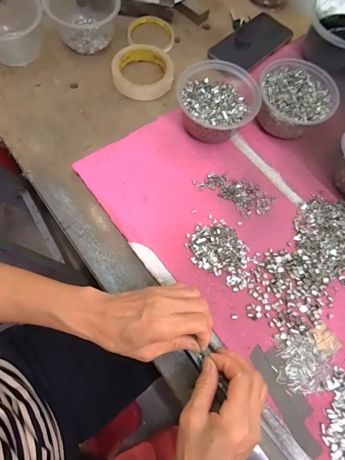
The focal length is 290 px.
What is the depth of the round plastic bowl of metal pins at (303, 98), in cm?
43.5
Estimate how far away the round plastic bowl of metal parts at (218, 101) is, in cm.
42.3
